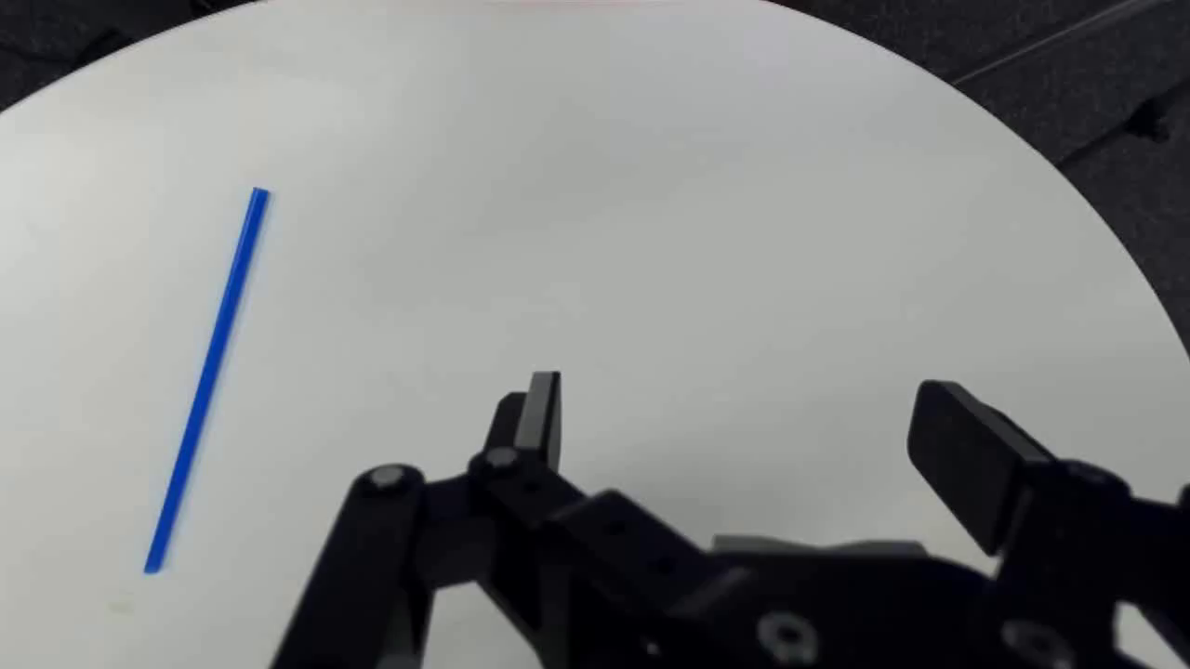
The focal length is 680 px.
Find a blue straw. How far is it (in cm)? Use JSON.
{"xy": [209, 371], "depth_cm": 41.0}
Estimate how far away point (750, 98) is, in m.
0.461
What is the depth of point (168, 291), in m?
0.401
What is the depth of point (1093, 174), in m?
1.451
